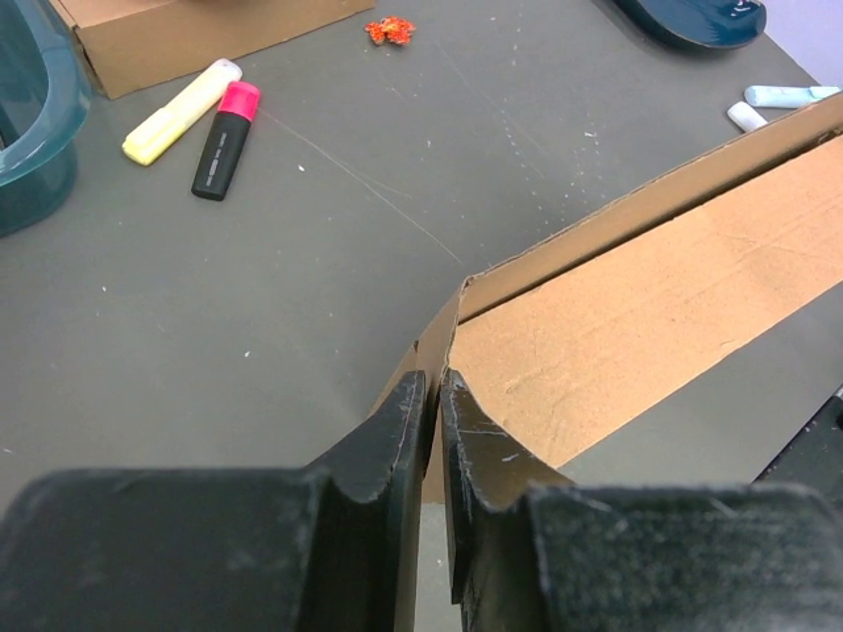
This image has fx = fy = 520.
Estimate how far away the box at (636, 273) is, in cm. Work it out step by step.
Actual size ≈ 7.4 cm
Opposite edges: (597, 210), (699, 373)
Size in the image = √((699 − 597)² + (373 − 210)²) = 192 px
Distance from the camera = focal length × actual size ÷ size in the image = 520 × 7.4 ÷ 192 = 20.0 cm
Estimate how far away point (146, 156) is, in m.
0.380
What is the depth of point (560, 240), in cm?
19.4
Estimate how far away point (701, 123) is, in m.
0.527
